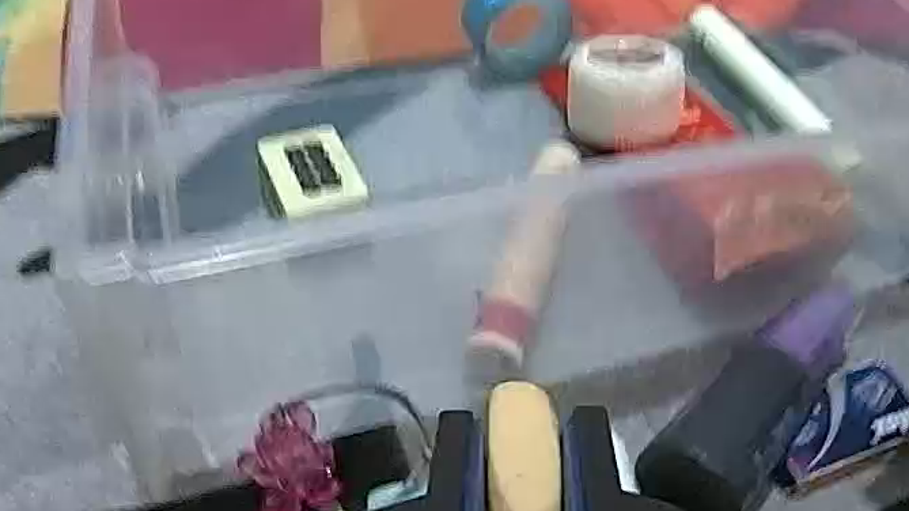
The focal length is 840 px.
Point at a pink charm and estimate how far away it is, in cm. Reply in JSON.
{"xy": [296, 473], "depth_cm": 17.3}
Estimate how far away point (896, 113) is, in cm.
27.1
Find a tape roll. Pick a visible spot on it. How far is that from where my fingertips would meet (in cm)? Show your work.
Where the fingertips would meet: at (527, 443), depth: about 13.1 cm
Tape roll: at (621, 80), depth: about 25.7 cm
Forward = object depth - fingertip depth = 25.7 - 13.1 = 12.6 cm
Right of the fingertips: about 2.9 cm
Down from the fingertips: about -8.0 cm
Total distance = sqrt(forward^2 + right^2 + down^2) = sqrt(12.6^2 + 2.9^2 + (-8.0)^2) = 15.2 cm
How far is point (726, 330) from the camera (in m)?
0.230
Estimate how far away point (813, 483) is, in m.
0.196
